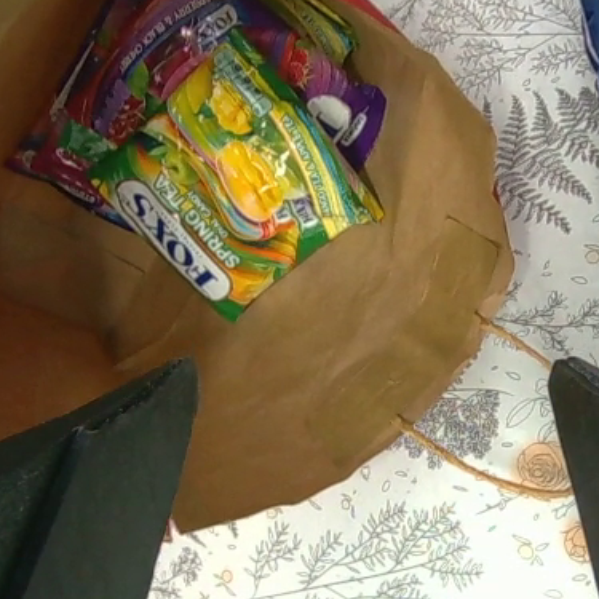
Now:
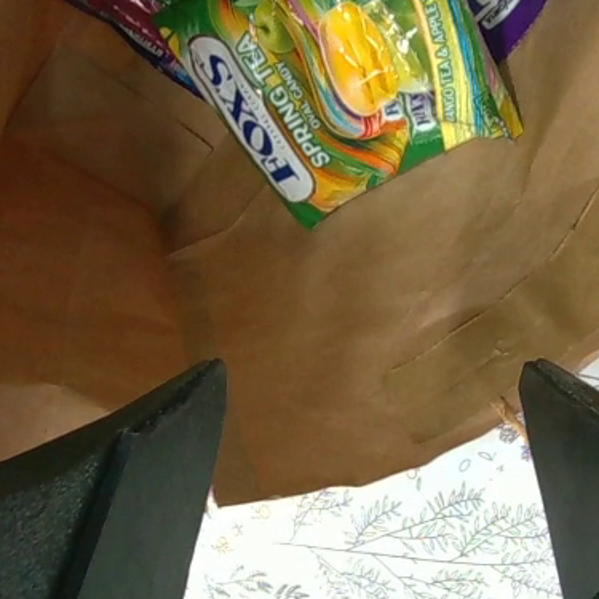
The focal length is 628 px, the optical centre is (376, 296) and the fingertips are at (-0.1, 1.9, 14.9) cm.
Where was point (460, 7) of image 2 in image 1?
[318, 133]
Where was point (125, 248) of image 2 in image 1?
[76, 364]
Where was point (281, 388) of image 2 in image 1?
[224, 449]
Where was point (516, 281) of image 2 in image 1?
[398, 326]
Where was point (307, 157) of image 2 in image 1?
[221, 261]
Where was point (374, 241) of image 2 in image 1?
[286, 320]
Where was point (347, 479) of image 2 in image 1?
[285, 501]
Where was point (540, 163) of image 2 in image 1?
[399, 235]
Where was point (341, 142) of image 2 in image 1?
[246, 245]
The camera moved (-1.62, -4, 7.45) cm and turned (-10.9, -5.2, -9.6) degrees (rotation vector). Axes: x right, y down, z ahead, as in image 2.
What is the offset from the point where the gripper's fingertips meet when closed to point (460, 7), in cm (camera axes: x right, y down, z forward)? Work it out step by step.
Match in image 1: (318, 133)
Lens distortion: small
Without the rotation = (318, 133) rotated by (10.9, 5.2, 9.6) degrees = (413, -5)
Disparity in x = 413 - 460 = -47 px
Pixels from centre = 413 - 376 = 37 px
Depth = (focal length · move right - pixels from centre · move ahead) / disparity = (628 · (-1.62) - 37 · 7.45) / (-47) = (-1017.36 - 275.65) / (-47) = -1293.01 / (-47) = 27.5 cm
Right of the camera ≈ 3.8 cm
Down from the camera ≈ -12.8 cm
From the fingertips = (right, down, depth) - fingertips = (3.8, -12.8, 27.5) - (-0.1, 1.9, 14.9) = (3.9, -14.7, 12.6) cm
Between the fingers? no
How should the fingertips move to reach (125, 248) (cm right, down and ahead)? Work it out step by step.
Match in image 1: (76, 364)
Lens distortion: small
Without the rotation = (76, 364) rotated by (10.9, 5.2, 9.6) degrees = (145, 200)
Disparity in y = 200 - 248 = -48 px
Pixels from centre = 200 - 296 = -96 px
Depth = (focal length · move down - pixels from centre · move ahead) / disparity = (628 · (-4) - (-96) · 7.45) / (-48) = (-2512 - (-715.2)) / (-48) = -1796.8 / (-48) = 37.4 cm
Right of the camera = (x - centre x) · depth / focal length = (125 - 376) · 37.4 / 628 = -14.9 cm
Down from the camera = (y - centre y) · depth / focal length = (248 - 296) · 37.4 / 628 = -2.9 cm
From the fingertips = (right, down, depth) - fingertips = (-14.9, -2.9, 37.4) - (-0.1, 1.9, 14.9) = (-14.8, -4.8, 22.5) cm
Between the fingers? no
